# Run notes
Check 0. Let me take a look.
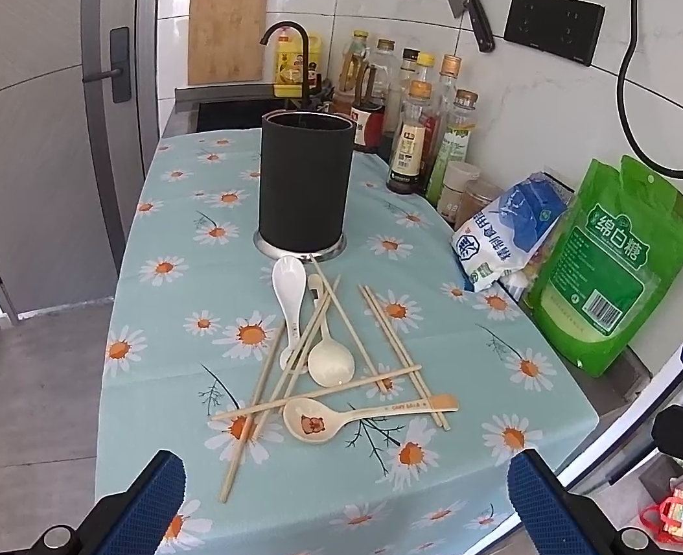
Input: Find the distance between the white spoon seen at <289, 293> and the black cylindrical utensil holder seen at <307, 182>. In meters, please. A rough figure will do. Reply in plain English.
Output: I get 0.12m.
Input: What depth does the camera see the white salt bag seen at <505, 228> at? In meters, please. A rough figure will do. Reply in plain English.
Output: That's 0.48m.
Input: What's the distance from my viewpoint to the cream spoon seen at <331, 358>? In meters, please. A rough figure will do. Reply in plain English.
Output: That's 0.35m.
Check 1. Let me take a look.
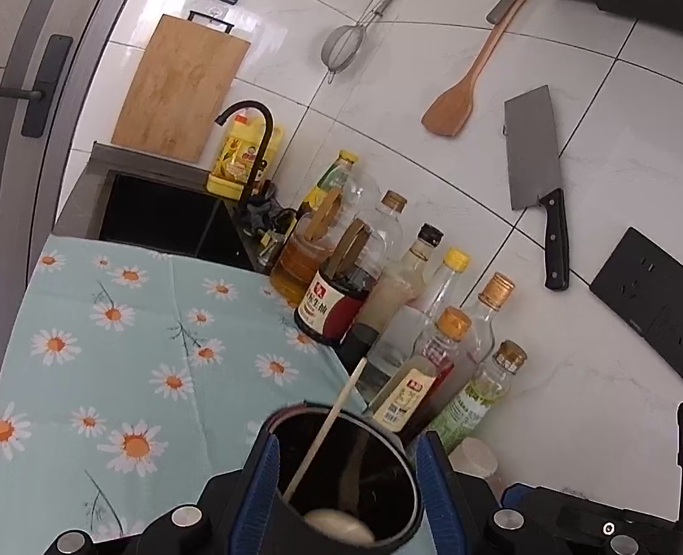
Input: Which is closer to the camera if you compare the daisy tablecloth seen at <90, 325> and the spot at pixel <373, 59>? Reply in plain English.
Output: Pretty sure it's the daisy tablecloth seen at <90, 325>.
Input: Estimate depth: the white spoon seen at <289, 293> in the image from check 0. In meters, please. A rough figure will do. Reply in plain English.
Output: 0.41m, roughly.
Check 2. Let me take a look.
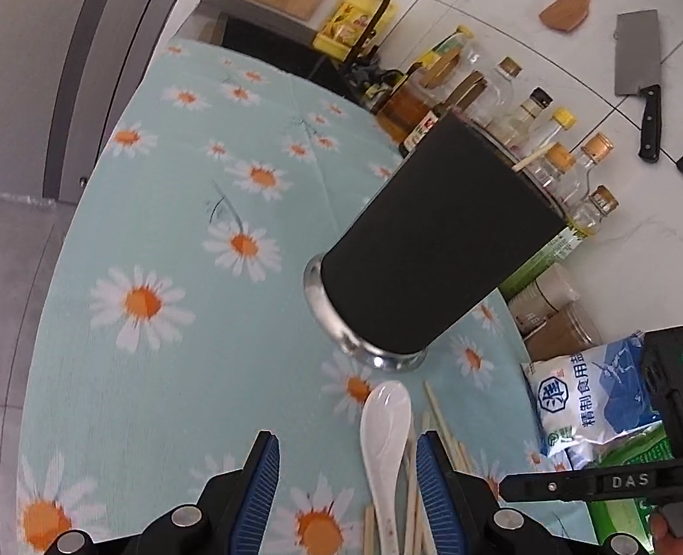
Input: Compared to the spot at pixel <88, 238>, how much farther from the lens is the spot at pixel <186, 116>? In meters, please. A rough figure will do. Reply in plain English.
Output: The spot at pixel <186, 116> is farther by 0.16m.
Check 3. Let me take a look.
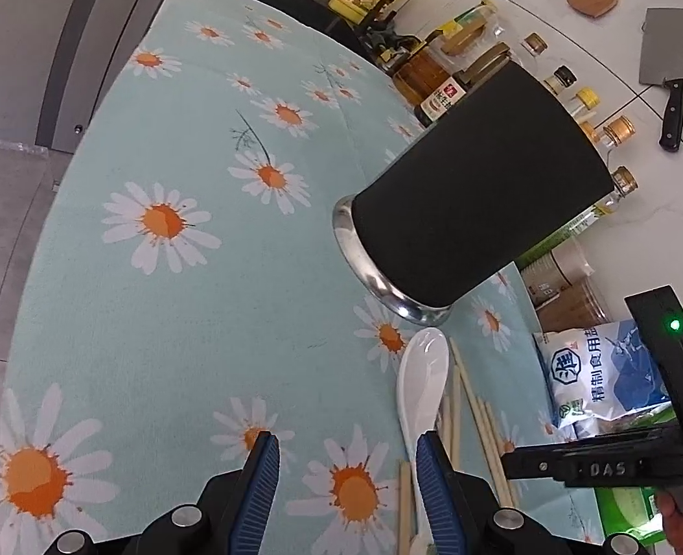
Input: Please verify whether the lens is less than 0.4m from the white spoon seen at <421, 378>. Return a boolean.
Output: True
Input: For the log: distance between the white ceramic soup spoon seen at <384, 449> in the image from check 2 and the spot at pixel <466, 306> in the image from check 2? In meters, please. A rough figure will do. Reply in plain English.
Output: My estimate is 0.11m.
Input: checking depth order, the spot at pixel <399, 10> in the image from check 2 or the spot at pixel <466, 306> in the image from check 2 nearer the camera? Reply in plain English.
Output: The spot at pixel <466, 306> in the image from check 2, it seems.
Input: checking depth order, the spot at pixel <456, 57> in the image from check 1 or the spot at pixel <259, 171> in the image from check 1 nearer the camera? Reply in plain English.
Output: The spot at pixel <456, 57> in the image from check 1 is in front.
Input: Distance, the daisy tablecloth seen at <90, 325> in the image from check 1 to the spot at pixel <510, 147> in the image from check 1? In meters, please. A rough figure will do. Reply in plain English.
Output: I get 0.59m.
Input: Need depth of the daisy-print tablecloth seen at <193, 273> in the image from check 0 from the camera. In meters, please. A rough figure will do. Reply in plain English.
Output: Around 0.44m.
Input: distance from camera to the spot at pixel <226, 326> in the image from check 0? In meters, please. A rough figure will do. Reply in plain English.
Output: Close to 0.38m.
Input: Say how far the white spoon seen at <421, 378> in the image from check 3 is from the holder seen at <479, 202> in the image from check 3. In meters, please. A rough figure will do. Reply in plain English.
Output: Somewhere around 0.10m.
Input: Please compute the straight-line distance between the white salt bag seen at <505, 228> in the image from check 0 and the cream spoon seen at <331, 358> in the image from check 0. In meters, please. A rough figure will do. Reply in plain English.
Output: It's about 0.29m.
